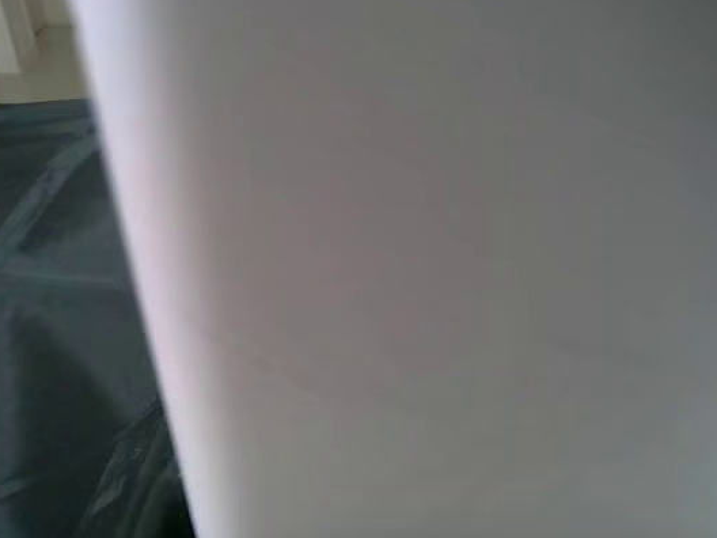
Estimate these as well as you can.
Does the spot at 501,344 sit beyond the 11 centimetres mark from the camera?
no
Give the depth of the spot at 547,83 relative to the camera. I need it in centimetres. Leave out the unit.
3.7
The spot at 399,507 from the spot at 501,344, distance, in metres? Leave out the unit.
0.023
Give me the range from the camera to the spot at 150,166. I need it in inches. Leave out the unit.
1.7
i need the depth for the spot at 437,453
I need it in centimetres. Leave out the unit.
5.4
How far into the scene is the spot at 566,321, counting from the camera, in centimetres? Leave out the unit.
4.6
